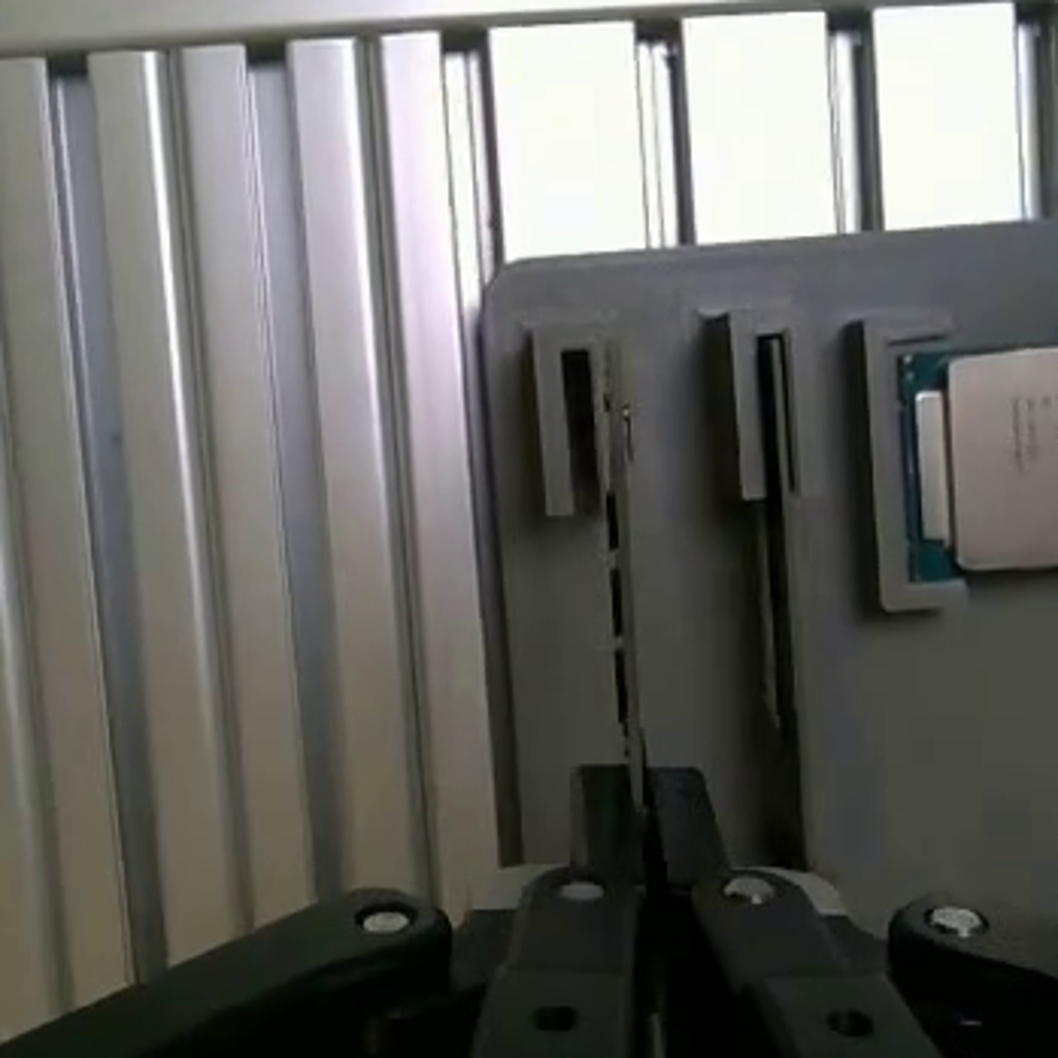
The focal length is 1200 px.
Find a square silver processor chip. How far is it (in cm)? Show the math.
Location: (1047, 465)
Edge pixels: (1040, 350), (1051, 565)
Size in the image = √((1051 − 1040)² + (565 − 350)²) = 215 px
Actual size ≈ 4.2 cm
Depth = focal length × actual size ÷ size in the image = 1200 × 4.2 ÷ 215 = 23.4 cm
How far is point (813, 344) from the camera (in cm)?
24.0
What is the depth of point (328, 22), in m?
0.241
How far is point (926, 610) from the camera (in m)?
0.244
